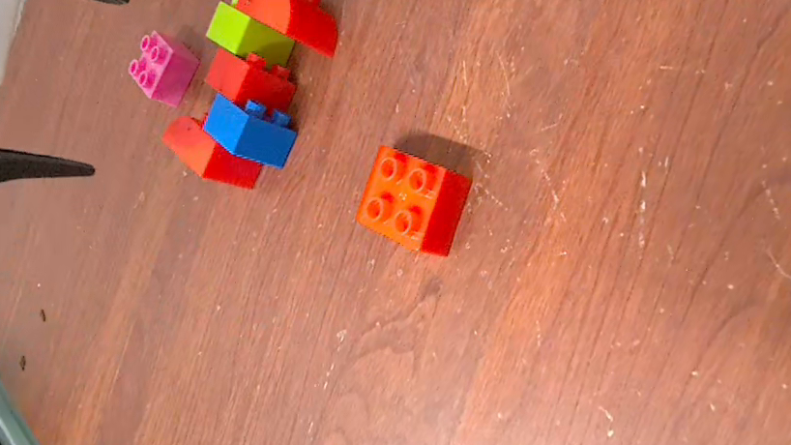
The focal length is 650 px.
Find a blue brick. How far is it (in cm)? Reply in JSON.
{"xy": [250, 131], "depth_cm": 31.0}
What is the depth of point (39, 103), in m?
0.530
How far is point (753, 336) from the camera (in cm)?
18.9
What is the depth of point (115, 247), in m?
0.411
